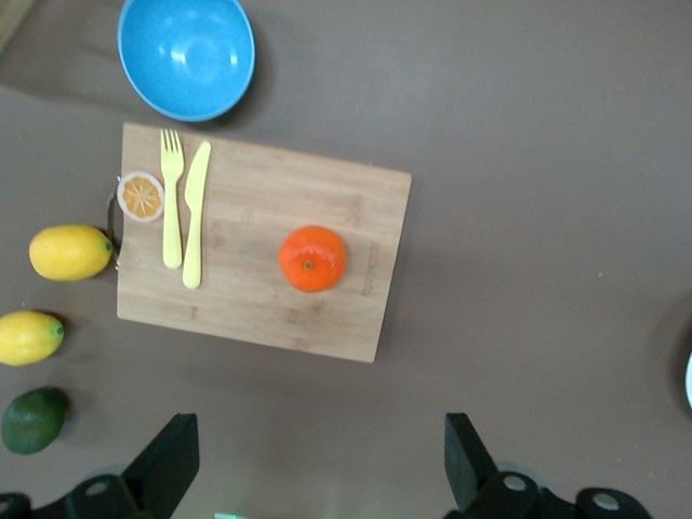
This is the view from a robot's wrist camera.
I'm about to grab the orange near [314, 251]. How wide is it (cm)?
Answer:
7.4cm
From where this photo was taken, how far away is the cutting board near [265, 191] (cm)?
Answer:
48.2cm
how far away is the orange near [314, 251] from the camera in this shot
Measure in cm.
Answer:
44.2cm
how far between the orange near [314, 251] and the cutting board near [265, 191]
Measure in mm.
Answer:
100mm
